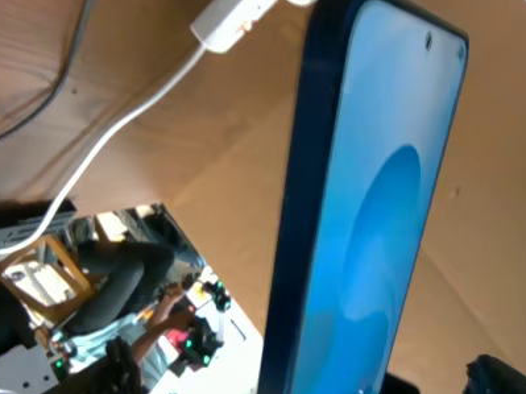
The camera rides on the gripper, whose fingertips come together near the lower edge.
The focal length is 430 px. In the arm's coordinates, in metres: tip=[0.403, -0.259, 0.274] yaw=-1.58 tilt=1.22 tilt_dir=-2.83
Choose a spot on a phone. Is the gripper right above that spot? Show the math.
Phone: at (384, 65)
Where the gripper would land: (299, 377)
Offset right in the picture ≈ 0.051 m
Offset up in the picture ≈ 0.020 m
Picture right, in the arm's axes = (cos(yaw), sin(yaw)) = (cos(-1.58), sin(-1.58)) = (-0.009, -1.000)
Picture up, in the arm's axes = (-sin(yaw), cos(yaw)) = (1.000, -0.009)
Move = offset right × picture right + offset up × picture up = 0.051 × (-0.009, -1.000) + 0.020 × (1.000, -0.009) = (0.020, -0.051) m
Target = tip + move = (0.403, -0.259) + (0.020, -0.051) = (0.423, -0.310) m
Length of the move = √(0.020² + (-0.051)²) = 0.055 m
Lined up (within 0.02 m)? 0.055 ≥ 0.02, so no
